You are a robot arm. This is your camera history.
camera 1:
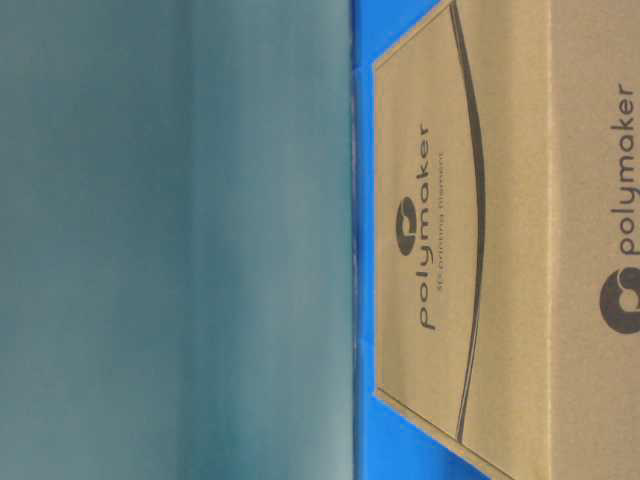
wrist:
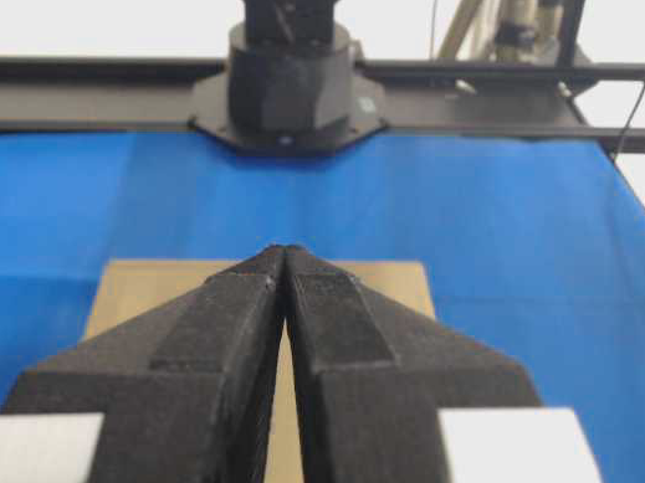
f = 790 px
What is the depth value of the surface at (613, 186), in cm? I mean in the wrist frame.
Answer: 69.6 centimeters.
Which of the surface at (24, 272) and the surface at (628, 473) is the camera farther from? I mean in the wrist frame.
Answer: The surface at (24, 272).
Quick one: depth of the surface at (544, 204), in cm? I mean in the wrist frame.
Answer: 66.6 centimeters.
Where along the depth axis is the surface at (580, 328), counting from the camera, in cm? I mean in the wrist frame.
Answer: 52.1 centimeters.
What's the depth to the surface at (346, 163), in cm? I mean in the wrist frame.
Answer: 71.9 centimeters.
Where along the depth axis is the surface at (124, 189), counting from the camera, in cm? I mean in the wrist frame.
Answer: 66.8 centimeters.
